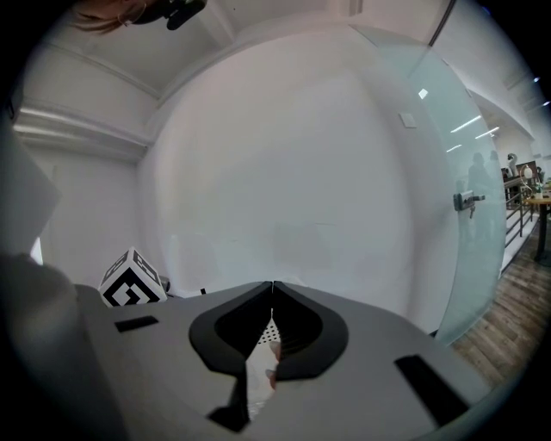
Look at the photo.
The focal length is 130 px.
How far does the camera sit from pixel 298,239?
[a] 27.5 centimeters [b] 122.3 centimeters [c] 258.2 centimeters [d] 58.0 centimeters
d
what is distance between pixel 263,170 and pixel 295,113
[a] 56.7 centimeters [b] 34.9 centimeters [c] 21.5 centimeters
b
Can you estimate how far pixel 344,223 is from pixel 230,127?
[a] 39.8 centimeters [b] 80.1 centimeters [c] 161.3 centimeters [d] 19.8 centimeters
b
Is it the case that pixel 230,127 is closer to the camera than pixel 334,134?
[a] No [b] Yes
a
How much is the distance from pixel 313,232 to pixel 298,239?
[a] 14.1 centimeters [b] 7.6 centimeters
b
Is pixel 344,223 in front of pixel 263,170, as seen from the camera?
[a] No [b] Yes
b
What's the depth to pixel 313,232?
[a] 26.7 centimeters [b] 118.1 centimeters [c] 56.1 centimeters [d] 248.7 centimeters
c
